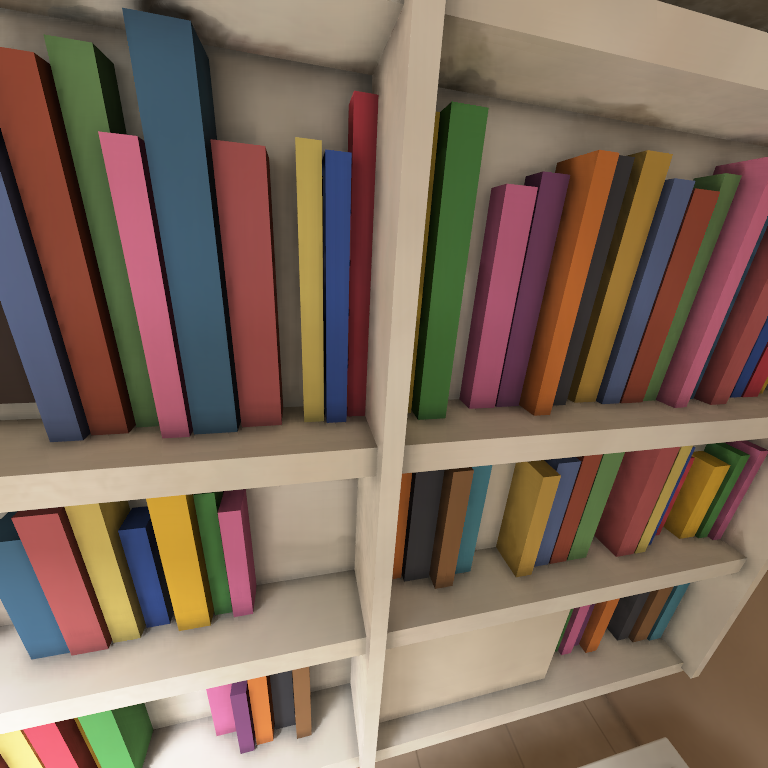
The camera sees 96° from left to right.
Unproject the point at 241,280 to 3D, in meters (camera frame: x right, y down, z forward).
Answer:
(-0.188, -0.136, 0.451)

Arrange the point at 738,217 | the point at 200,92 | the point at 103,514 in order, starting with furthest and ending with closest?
1. the point at 738,217
2. the point at 103,514
3. the point at 200,92

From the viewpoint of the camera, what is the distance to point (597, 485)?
76.2cm

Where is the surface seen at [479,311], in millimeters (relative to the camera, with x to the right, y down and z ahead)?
(164, -125, 589)

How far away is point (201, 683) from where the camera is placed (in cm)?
59.5

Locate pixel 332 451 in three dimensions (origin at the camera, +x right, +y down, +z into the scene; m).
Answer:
(-0.072, 0.095, 0.481)

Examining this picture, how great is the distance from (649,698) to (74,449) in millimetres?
2356

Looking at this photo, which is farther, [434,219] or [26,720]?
[26,720]

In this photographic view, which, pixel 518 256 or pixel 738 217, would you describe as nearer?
pixel 518 256

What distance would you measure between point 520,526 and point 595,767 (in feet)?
2.79

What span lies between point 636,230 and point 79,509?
0.99 metres

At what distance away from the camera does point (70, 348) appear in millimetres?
436

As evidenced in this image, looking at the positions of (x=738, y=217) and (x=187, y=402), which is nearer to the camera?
(x=187, y=402)

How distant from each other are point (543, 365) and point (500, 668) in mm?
844

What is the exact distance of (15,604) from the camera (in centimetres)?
54.0

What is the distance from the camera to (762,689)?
1.16m

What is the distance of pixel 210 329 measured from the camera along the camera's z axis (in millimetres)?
451

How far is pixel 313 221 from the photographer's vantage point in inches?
17.64

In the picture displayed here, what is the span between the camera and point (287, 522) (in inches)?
27.28

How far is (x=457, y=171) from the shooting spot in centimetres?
45.2

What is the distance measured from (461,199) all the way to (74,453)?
1.999ft

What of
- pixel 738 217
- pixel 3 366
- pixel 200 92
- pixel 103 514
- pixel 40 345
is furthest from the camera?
pixel 738 217

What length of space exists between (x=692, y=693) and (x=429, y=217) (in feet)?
6.82
